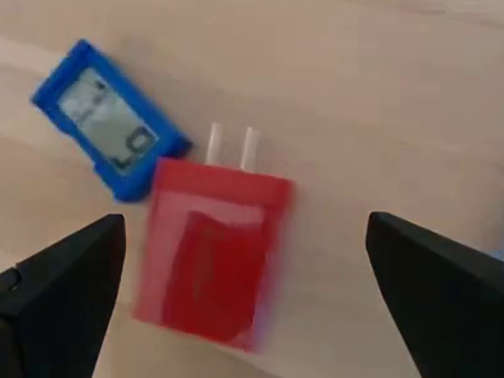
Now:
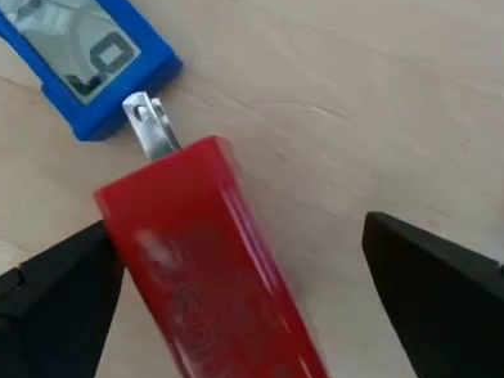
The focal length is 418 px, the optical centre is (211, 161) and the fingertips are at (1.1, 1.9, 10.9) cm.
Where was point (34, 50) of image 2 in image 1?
[88, 142]
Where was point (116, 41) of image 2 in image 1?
[142, 132]
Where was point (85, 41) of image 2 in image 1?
[122, 133]
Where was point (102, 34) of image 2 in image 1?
[133, 127]
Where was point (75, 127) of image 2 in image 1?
[115, 192]
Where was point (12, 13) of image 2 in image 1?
[75, 118]
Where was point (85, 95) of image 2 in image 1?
[122, 170]
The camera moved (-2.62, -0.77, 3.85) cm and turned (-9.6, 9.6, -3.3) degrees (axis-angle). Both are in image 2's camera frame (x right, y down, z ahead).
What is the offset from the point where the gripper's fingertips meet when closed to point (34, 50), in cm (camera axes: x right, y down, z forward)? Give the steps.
Same point in image 1: (88, 142)
Lens distortion: small
Corrected for the turn = (88, 142) rotated by (9.6, -9.6, 3.3) degrees = (6, 57)
Disparity in x = 6 − 34 = -28 px
Pixels from centre = 6 − 211 = -205 px
Depth = (focal length × move right − pixels from centre × move ahead) ÷ disparity = (418 × (-2.62) − (-205) × 3.85) ÷ (-28) = (-1095.16 − (-789.25)) ÷ (-28) = -305.91 ÷ (-28) = 10.9 cm
Right of the camera = (x − centre x) × depth ÷ focal length = (34 − 211) × 10.9 ÷ 418 = -4.6 cm
Down from the camera = (y − centre y) × depth ÷ focal length = (50 − 161) × 10.9 ÷ 418 = -2.9 cm
From the fingertips = (right, down, depth) − fingertips = (-4.6, -2.9, 10.9) − (1.1, 1.9, 10.9) = (-5.7, -4.8, 0.0) cm
Between the fingers? no
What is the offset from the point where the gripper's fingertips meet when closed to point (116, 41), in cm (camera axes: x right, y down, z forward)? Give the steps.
Same point in image 1: (142, 132)
Lens distortion: small
Corrected for the turn = (142, 132) rotated by (9.6, -9.6, 3.3) degrees = (68, 51)
Disparity in x = 68 − 116 = -48 px
Pixels from centre = 68 − 211 = -143 px
Depth = (focal length × move right − pixels from centre × move ahead) ÷ disparity = (418 × (-2.62) − (-143) × 3.85) ÷ (-48) = (-1095.16 − (-550.55)) ÷ (-48) = -544.61 ÷ (-48) = 11.3 cm
Right of the camera = (x − centre x) × depth ÷ focal length = (116 − 211) × 11.3 ÷ 418 = -2.6 cm
Down from the camera = (y − centre y) × depth ÷ focal length = (41 − 161) × 11.3 ÷ 418 = -3.2 cm
From the fingertips = (right, down, depth) − fingertips = (-2.6, -3.2, 11.3) − (1.1, 1.9, 10.9) = (-3.7, -5.1, 0.4) cm
Between the fingers? no
